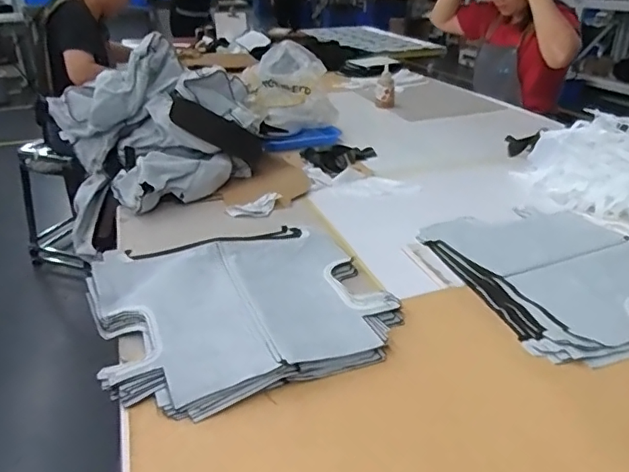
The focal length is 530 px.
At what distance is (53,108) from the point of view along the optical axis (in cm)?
109.4

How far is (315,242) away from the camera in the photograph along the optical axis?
0.845 m

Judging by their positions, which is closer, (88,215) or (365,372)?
(365,372)

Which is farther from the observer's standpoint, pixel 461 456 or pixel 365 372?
pixel 365 372

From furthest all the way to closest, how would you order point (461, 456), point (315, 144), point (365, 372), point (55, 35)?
1. point (55, 35)
2. point (315, 144)
3. point (365, 372)
4. point (461, 456)

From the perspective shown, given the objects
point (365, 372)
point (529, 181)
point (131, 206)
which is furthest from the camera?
point (529, 181)

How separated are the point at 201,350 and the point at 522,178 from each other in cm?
82.7

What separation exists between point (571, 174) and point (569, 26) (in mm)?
701

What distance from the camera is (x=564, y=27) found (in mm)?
1528

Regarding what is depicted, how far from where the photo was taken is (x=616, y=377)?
0.615m

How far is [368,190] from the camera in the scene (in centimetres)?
114.1

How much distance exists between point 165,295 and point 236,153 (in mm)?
528

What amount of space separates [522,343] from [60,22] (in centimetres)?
192.2

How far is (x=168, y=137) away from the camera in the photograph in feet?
3.618

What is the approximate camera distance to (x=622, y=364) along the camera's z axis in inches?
24.76

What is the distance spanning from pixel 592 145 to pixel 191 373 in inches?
35.36

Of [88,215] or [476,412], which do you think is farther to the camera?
[88,215]

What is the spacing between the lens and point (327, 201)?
3.658 ft

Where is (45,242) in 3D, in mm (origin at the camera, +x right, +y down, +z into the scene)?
(-1215, 28, 2383)

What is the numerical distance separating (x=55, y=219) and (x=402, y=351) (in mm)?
2095

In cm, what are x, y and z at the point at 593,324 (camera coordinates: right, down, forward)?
(36.4, 11.5, 68.7)

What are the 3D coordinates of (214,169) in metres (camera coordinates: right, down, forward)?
(-0.205, -0.136, 1.078)

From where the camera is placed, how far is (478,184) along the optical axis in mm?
1149
